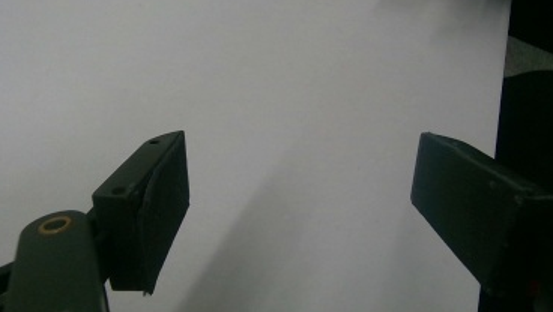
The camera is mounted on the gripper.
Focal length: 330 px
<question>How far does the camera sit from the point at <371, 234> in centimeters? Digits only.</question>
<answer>15.7</answer>
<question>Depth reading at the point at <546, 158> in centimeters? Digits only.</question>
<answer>20.0</answer>
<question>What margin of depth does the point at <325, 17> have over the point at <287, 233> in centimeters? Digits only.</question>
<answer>9.8</answer>
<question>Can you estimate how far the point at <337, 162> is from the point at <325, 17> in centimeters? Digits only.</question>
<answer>13.2</answer>
